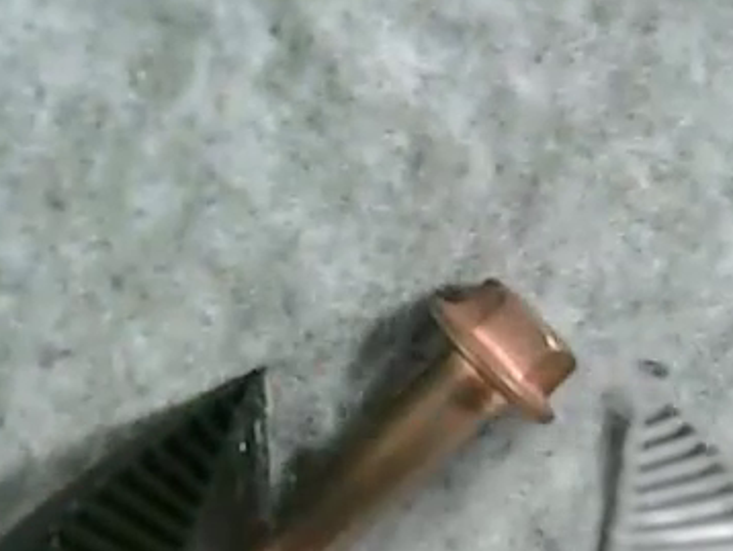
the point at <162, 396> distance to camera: 109 mm.
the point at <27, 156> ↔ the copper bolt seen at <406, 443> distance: 56 mm.
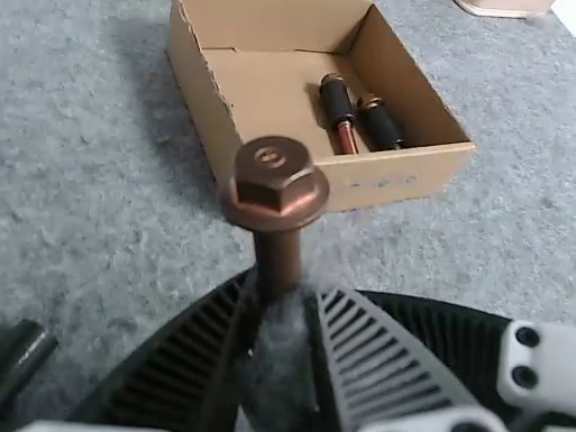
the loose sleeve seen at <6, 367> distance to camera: 198 mm.
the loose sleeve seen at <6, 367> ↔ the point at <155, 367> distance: 134 mm.
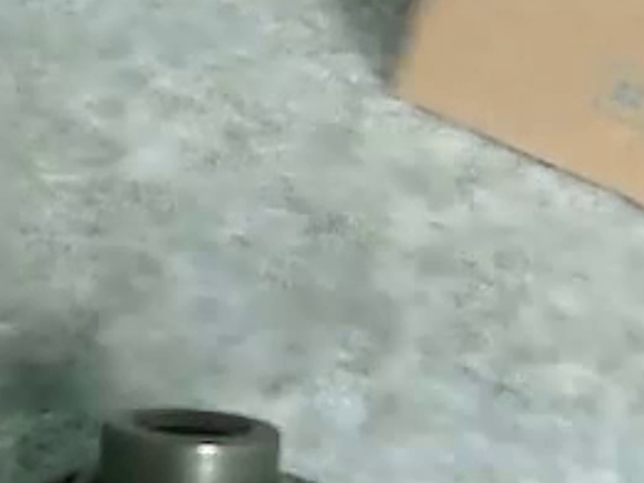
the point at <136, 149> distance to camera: 194 mm.
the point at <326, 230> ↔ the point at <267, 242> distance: 11 mm.
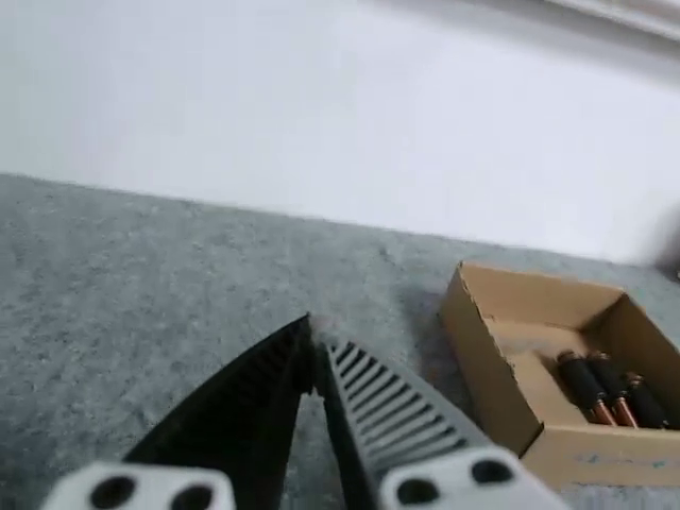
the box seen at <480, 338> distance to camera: 322 mm.
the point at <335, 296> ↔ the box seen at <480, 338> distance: 118 mm.
